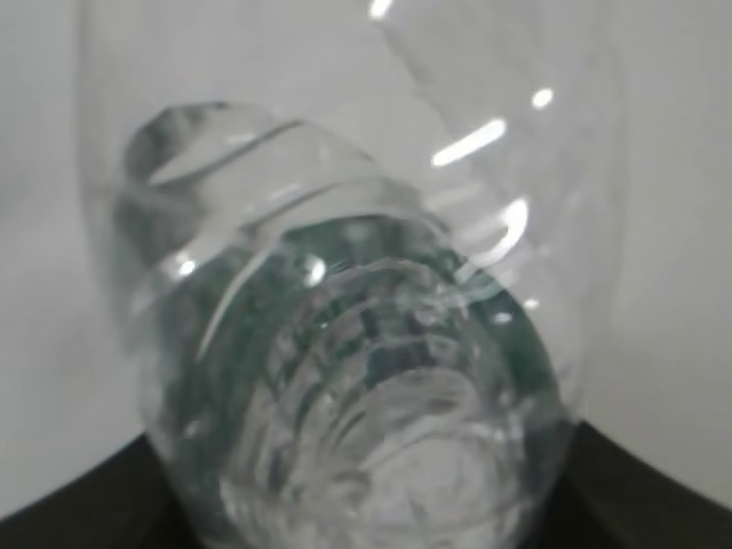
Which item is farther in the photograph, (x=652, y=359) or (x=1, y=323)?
(x=652, y=359)

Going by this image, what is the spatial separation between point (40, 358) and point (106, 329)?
0.03 meters

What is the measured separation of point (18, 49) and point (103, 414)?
16.4 centimetres

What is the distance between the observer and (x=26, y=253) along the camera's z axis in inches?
8.44

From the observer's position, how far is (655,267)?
0.47 m

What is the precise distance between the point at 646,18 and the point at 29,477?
0.47 meters

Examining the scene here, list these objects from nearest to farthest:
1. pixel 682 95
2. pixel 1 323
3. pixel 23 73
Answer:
pixel 1 323 → pixel 23 73 → pixel 682 95

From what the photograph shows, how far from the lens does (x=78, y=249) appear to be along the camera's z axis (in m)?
0.23

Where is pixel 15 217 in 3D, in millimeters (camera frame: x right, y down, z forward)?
(-135, -14, 217)

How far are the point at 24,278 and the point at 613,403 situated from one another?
483 millimetres

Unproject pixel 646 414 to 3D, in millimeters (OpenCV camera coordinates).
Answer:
(252, 146, 512)

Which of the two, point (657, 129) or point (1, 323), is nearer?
point (1, 323)

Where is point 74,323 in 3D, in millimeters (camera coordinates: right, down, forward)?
(-112, 27, 216)

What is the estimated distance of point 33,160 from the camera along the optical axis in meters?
0.23

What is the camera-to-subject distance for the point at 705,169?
17.45 inches

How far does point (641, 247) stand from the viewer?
468mm

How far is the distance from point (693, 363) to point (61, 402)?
0.49 metres

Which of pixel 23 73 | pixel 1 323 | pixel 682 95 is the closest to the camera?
pixel 1 323

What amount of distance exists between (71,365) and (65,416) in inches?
0.74

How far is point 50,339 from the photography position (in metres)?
0.21

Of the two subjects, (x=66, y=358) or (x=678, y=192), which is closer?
(x=66, y=358)

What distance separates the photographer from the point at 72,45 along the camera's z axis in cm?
26.9

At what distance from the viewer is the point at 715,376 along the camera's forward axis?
49.3 centimetres
